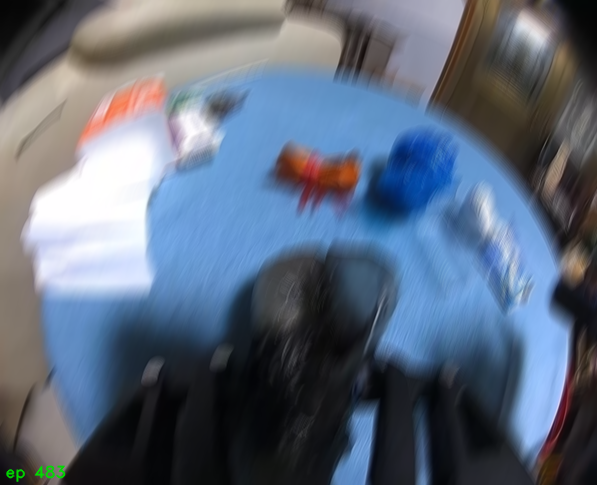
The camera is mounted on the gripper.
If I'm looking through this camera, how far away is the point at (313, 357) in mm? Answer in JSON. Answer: {"result_mm": 76}
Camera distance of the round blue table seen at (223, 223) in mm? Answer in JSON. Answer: {"result_mm": 163}
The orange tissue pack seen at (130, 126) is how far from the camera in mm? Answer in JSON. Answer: {"result_mm": 126}
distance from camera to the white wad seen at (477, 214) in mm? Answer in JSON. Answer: {"result_mm": 160}
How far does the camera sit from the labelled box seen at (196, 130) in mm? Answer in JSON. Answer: {"result_mm": 200}
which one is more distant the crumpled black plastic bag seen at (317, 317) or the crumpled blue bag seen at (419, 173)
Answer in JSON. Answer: {"result": "crumpled blue bag"}
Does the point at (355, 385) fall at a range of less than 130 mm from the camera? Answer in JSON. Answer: {"result": true}
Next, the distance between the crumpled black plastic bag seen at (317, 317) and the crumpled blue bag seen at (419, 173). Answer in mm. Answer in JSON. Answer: {"result_mm": 149}
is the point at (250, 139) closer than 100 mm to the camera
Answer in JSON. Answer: {"result": false}
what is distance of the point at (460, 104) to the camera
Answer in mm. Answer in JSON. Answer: {"result_mm": 1502}
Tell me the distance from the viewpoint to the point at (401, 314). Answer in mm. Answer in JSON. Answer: {"result_mm": 142}
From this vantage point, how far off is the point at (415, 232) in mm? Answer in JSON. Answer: {"result_mm": 185}
